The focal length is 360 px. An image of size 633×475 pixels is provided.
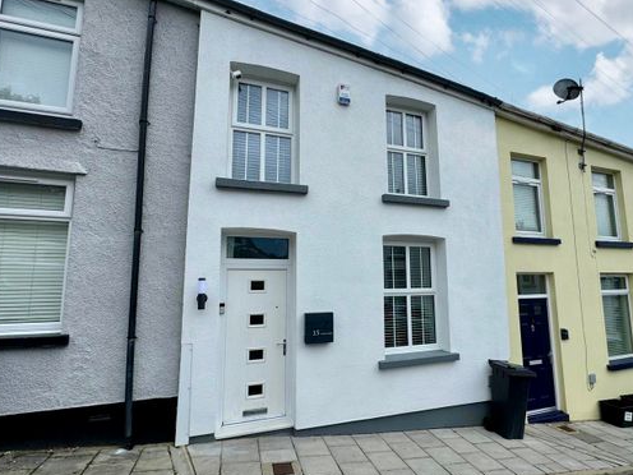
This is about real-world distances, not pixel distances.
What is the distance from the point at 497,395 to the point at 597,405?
303cm

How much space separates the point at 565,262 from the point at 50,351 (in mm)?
8152

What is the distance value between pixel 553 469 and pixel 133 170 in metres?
6.24

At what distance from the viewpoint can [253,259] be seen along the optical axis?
4971 millimetres

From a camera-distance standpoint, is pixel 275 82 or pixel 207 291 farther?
pixel 275 82

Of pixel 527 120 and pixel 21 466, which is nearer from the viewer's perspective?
pixel 21 466

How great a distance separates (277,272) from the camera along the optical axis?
5.05m

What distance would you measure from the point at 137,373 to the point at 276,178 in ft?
9.70

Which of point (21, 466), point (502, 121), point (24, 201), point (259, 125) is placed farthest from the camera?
point (502, 121)

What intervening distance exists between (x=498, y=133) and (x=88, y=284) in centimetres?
696

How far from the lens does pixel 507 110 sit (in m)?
6.60

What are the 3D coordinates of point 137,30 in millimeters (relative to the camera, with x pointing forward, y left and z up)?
(4886, 2242, 2635)

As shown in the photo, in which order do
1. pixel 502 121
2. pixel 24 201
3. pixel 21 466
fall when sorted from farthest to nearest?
pixel 502 121 > pixel 24 201 > pixel 21 466

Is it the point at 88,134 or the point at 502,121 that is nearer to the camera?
the point at 88,134

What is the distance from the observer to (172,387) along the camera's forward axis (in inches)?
172

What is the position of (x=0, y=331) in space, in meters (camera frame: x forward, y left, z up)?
(4.15, 3.29, -0.99)

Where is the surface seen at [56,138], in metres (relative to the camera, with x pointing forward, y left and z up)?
(4.43, 2.90, 1.12)

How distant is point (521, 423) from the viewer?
495 centimetres

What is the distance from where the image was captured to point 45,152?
437cm

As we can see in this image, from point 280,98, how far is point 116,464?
4894mm

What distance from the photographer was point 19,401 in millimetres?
4010

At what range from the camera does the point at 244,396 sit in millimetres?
4712

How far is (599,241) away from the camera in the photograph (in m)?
6.92
